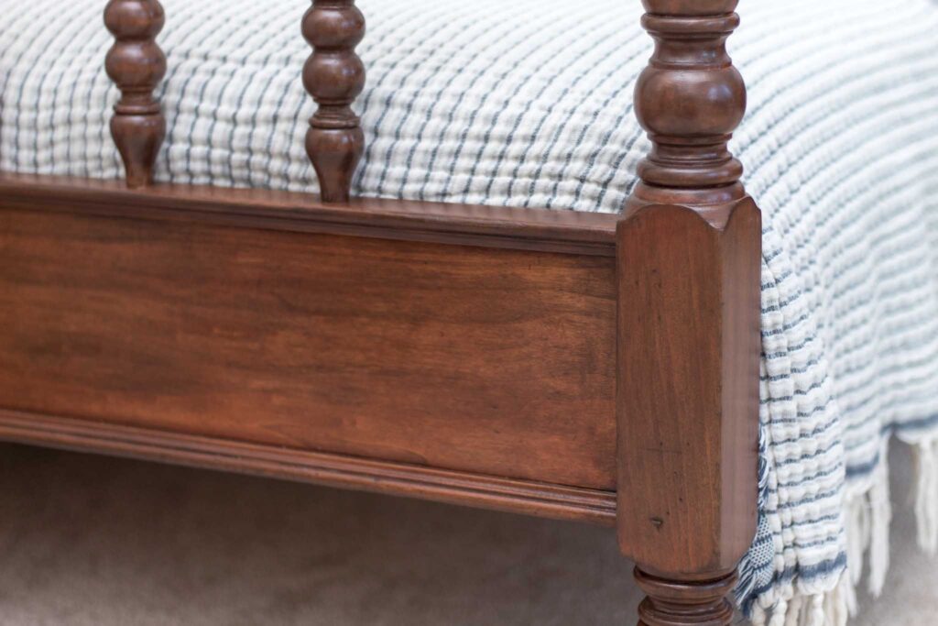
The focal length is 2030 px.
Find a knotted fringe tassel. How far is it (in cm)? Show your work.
Location: (869, 527)
Edge pixels: (869, 591), (885, 441)
Size in pixels = √((885 − 869)² + (591 − 441)²) = 151 px
True size ≈ 9.5 cm
Distance from the camera = focal length × true size / size in pixels = 2030 × 9.5 / 151 = 127.7 cm
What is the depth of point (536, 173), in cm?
112.2
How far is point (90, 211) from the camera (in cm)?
119.5
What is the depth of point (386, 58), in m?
1.170
